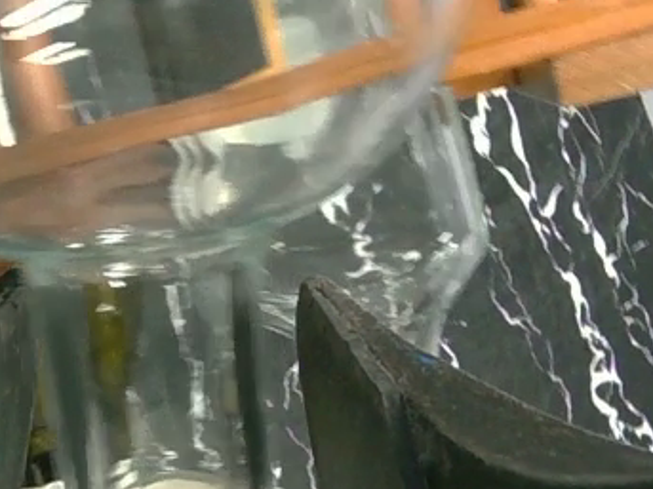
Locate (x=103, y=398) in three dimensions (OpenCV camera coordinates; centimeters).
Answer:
(-3.3, 2.3, 11.9)

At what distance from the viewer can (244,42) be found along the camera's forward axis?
0.315ft

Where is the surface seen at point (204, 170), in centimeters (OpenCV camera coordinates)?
(-1.5, -0.9, 10.1)

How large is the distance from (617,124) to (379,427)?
48.2 centimetres

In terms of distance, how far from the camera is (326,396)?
0.397ft

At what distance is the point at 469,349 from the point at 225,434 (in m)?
0.34

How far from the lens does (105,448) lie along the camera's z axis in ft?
0.39

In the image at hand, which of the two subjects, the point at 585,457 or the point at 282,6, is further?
the point at 282,6

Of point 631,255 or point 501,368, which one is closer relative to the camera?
point 501,368

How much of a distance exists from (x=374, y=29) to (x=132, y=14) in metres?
0.03

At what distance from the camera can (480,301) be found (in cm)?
45.7

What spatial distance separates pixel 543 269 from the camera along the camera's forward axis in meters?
0.49

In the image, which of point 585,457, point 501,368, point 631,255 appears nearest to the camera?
point 585,457

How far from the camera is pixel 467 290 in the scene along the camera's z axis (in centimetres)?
45.2

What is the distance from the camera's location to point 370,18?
4.04 inches

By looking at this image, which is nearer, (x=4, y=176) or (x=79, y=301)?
(x=4, y=176)

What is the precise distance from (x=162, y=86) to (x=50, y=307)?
4.0 centimetres

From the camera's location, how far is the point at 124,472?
12.0 cm

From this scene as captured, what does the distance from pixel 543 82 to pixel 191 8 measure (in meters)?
0.07

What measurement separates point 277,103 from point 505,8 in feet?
0.22

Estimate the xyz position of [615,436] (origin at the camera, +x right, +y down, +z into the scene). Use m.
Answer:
(0.165, 0.111, 0.523)

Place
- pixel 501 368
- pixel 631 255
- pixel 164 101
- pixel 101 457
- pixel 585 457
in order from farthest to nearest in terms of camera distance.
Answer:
pixel 631 255, pixel 501 368, pixel 101 457, pixel 164 101, pixel 585 457

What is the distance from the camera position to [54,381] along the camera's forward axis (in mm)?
119
